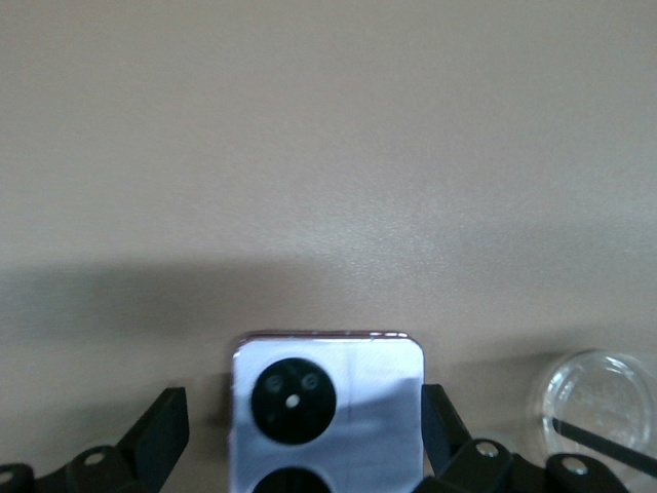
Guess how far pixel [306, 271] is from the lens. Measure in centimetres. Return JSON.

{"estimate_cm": 17.3}

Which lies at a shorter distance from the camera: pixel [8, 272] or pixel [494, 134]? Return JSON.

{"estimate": "pixel [8, 272]"}

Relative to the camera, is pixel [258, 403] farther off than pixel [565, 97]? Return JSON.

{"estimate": false}

